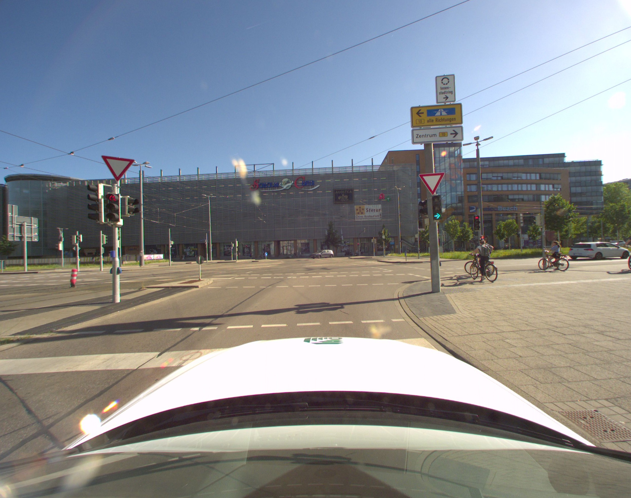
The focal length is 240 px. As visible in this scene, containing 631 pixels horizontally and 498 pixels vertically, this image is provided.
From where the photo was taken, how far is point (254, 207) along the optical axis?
63741 mm

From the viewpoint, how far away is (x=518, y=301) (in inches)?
232

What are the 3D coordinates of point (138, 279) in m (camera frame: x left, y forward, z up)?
(10.24, 13.34, -1.79)

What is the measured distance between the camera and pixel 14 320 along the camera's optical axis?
531 centimetres

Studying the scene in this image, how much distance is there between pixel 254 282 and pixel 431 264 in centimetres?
1490

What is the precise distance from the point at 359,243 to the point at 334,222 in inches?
451

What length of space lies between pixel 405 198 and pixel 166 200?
64750 millimetres

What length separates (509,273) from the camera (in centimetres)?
1208

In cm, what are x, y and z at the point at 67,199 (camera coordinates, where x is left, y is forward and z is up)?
(7106, 6646, 1343)

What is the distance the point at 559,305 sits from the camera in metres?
5.33

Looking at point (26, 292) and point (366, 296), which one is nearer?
point (366, 296)

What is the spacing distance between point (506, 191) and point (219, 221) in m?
80.6

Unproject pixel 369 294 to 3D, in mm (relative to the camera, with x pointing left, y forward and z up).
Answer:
(-1685, 8015, -1579)

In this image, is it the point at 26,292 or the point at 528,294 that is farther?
the point at 26,292

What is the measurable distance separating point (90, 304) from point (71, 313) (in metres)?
1.17

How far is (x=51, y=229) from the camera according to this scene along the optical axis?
221ft

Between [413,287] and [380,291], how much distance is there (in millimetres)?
1512

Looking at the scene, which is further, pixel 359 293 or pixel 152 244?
pixel 152 244

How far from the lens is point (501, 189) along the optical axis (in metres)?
67.4

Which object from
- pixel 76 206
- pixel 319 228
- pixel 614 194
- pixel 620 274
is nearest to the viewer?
pixel 620 274

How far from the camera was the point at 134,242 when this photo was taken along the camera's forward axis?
65.4 m

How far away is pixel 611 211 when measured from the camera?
29606 millimetres

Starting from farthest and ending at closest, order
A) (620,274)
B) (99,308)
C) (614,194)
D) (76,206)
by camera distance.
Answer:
(614,194)
(76,206)
(620,274)
(99,308)
